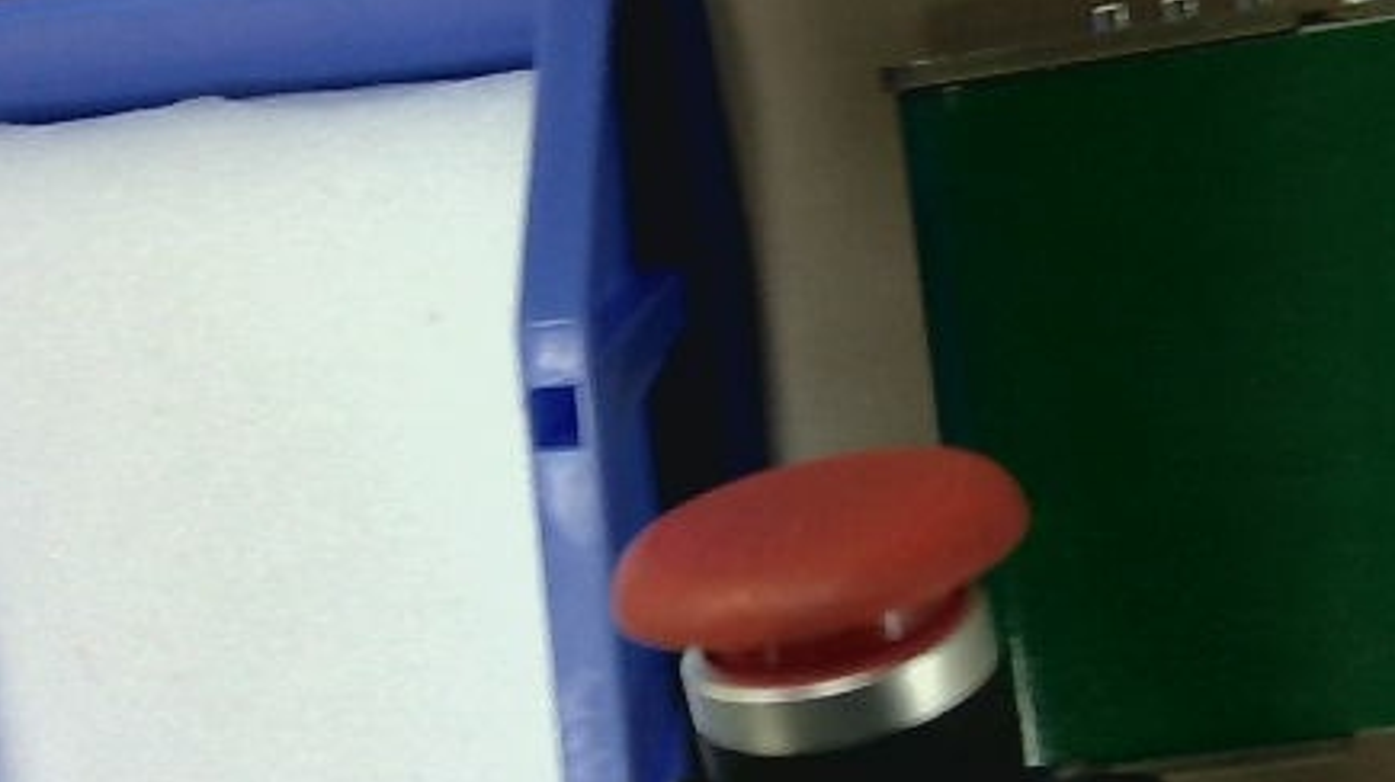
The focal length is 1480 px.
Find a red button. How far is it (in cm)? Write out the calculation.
Position in the image: (803, 565)
Edge pixels: (617, 599), (1025, 531)
Size in the image = √((1025 - 617)² + (599 - 531)²) = 414 px
Real size ≈ 4.4 cm
Depth = focal length · real size / size in the image = 1480 · 4.4 / 414 = 15.7 cm
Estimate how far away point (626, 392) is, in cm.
29.3
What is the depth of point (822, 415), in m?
0.38
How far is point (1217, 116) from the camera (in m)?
0.29
